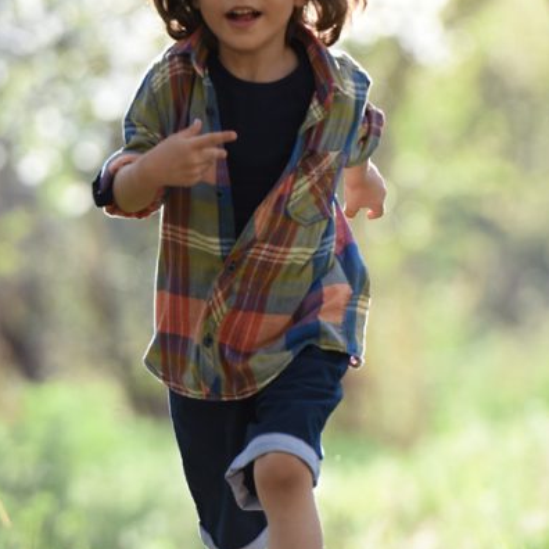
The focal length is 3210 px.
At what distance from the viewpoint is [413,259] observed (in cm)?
4467

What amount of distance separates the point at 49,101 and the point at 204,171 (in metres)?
18.9

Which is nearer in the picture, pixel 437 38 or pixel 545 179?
pixel 437 38

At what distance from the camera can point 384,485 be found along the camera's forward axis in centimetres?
2246

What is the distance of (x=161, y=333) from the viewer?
22.1ft

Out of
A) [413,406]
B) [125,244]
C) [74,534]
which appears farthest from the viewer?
[125,244]

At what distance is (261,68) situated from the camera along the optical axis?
6820 mm

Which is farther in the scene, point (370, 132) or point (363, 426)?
point (363, 426)

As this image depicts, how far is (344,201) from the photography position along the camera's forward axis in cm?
737

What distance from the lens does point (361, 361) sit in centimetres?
691

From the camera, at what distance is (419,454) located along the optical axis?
30279mm

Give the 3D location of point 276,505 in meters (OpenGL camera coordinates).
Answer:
(0.00, -0.45, -6.24)

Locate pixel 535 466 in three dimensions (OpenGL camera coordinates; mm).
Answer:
(1781, -1308, -21846)

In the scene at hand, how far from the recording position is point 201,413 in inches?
267

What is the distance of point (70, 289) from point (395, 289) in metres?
10.9

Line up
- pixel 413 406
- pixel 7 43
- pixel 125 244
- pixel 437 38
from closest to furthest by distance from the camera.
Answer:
pixel 7 43, pixel 437 38, pixel 413 406, pixel 125 244

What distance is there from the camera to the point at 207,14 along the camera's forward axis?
6.62 meters

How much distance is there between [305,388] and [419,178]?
31003 mm

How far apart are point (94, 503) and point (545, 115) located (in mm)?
28277

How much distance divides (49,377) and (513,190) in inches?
378

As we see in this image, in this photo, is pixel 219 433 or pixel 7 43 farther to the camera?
pixel 7 43

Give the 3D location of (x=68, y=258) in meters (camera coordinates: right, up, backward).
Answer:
(-2.93, 0.23, -45.55)

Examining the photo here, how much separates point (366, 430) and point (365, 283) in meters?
29.3
